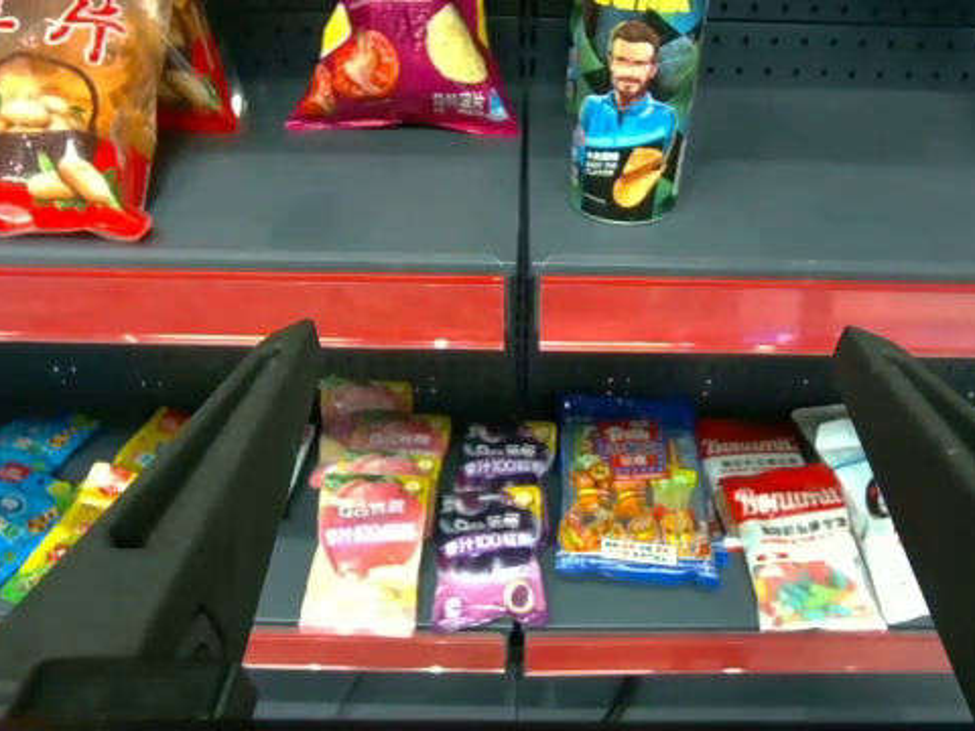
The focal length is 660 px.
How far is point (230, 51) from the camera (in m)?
0.55
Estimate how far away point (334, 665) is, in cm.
62.9
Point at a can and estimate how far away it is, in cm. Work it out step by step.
Location: (638, 39)
Edges: (576, 110), (690, 112)
Span in the image = √((690 − 576)² + (112 − 110)²) = 114 px
Physical span ≈ 6.1 cm
Distance = focal length × physical span / span in the image = 660 × 6.1 / 114 = 35.3 cm
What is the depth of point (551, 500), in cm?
72.0
